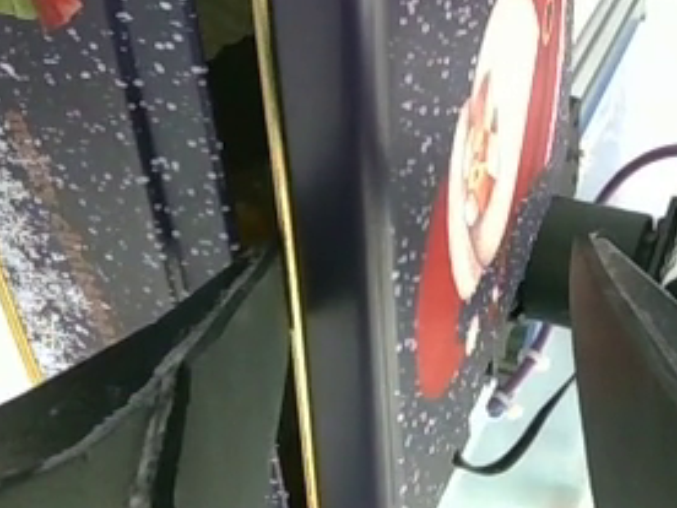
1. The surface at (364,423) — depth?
16.1 cm
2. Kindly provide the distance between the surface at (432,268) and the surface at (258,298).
4.4 cm
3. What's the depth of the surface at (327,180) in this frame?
13.5 cm
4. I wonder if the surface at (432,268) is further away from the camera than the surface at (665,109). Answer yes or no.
No
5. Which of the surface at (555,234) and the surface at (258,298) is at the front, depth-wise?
The surface at (258,298)
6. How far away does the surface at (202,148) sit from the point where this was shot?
13.8 cm
